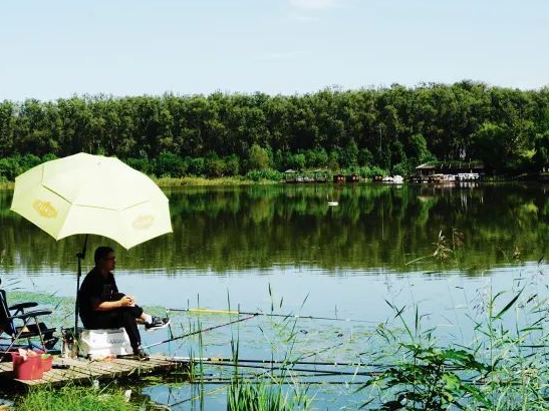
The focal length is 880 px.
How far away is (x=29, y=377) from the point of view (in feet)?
27.5

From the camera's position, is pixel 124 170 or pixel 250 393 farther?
pixel 124 170

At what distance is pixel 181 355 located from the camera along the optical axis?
1042 cm

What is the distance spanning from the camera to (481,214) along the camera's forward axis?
3605cm

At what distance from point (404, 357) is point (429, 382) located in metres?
2.95

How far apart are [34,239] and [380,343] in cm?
1812

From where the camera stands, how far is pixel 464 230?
2835 cm

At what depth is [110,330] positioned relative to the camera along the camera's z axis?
9524mm

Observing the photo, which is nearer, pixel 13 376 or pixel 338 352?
pixel 13 376

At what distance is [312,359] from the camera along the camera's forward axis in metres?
10.4

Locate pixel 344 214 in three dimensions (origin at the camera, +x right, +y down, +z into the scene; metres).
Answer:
(3.01, 0.34, 38.63)

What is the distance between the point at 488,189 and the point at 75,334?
57691 millimetres

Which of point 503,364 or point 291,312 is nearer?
point 503,364

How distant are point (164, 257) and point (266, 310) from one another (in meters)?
7.69

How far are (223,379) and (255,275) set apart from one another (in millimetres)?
9877

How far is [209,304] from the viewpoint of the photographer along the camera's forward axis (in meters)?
15.1

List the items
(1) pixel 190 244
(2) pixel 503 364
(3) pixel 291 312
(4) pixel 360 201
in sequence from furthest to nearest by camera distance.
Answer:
(4) pixel 360 201, (1) pixel 190 244, (3) pixel 291 312, (2) pixel 503 364

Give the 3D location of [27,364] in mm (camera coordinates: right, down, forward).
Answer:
(-2356, 1514, 8402)

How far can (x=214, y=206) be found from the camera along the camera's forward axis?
155ft

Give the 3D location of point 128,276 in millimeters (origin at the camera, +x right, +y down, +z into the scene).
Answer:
(-3048, 1475, 18433)

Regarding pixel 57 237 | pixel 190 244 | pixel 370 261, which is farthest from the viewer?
pixel 190 244

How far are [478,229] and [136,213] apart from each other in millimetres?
20955

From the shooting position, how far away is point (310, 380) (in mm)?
9123
